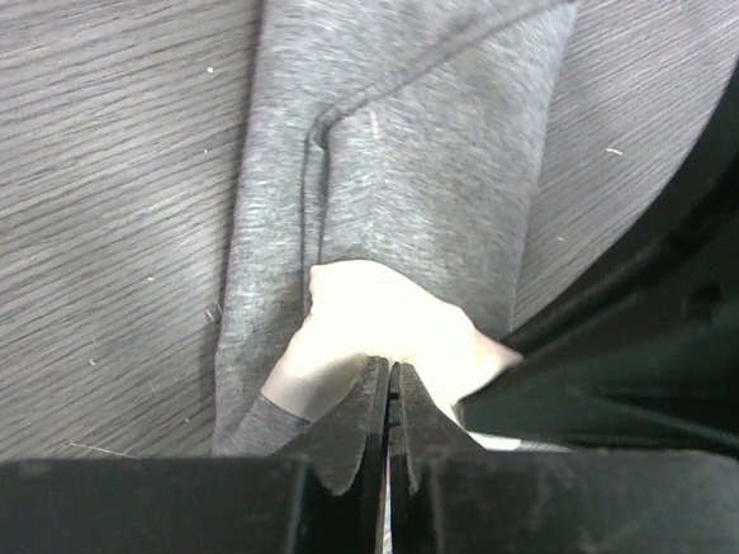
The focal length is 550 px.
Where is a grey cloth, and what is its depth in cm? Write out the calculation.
Pixel: (401, 98)
Endpoints: (235, 205), (522, 245)
Apparent size = √((522 − 235)² + (245 − 205)²) = 290 px
Actual size ≈ 8.7 cm
Distance = focal length × actual size / apparent size = 550 × 8.7 / 290 = 16.5 cm
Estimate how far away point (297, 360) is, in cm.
14.0
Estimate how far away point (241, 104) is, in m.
0.145
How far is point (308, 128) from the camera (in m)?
0.147
